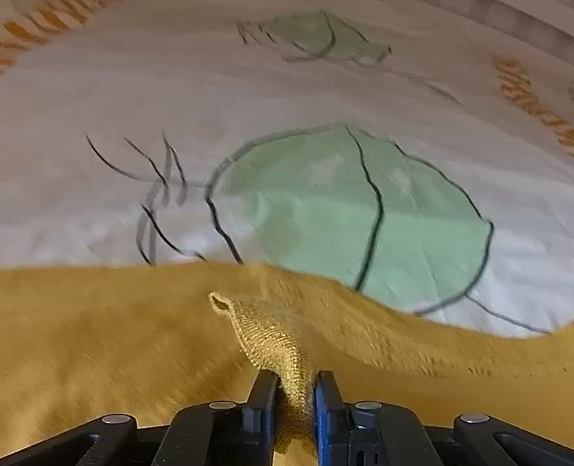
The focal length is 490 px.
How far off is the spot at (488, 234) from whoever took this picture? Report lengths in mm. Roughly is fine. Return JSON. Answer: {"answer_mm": 390}
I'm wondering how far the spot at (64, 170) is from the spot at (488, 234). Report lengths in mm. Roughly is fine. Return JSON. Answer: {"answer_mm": 341}
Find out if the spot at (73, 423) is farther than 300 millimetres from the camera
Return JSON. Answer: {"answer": false}
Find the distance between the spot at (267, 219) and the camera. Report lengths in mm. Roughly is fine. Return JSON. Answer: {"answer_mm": 339}
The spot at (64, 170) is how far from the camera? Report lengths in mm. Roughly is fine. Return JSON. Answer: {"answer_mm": 328}
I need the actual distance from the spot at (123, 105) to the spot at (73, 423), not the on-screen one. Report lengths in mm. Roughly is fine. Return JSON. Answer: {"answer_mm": 332}
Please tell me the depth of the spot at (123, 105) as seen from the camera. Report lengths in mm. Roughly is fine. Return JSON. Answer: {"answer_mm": 434}
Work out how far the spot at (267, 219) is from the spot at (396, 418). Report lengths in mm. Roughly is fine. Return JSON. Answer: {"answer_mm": 251}
